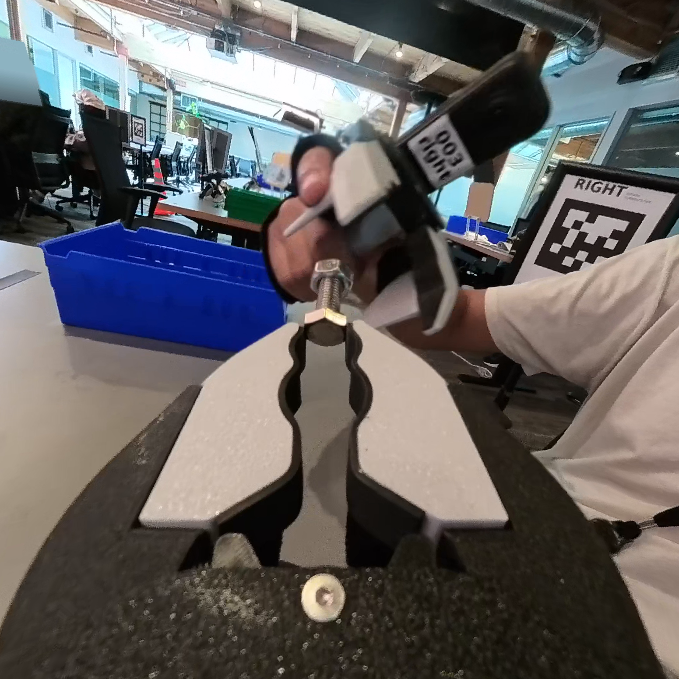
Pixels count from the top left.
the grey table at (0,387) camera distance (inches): 12.5
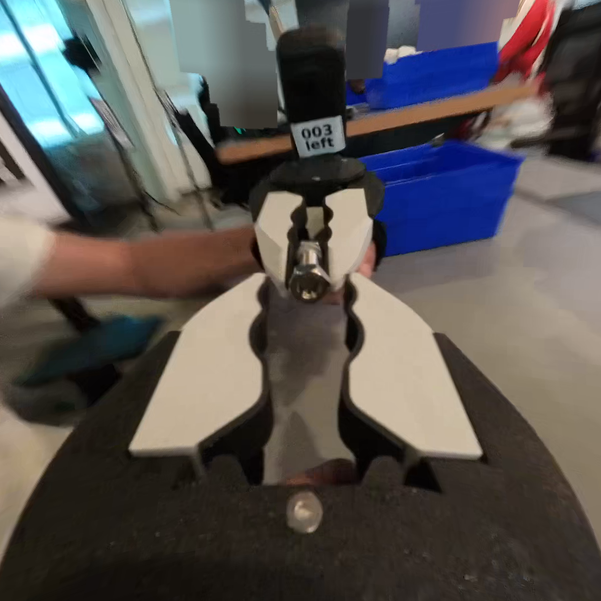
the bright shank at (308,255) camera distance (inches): 6.3
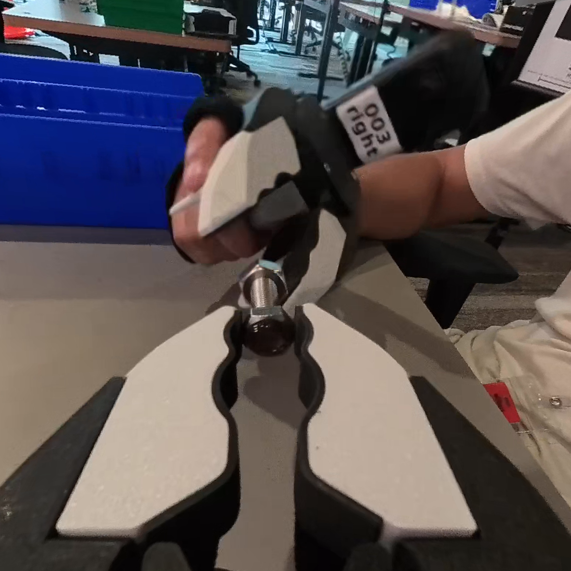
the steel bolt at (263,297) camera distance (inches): 5.3
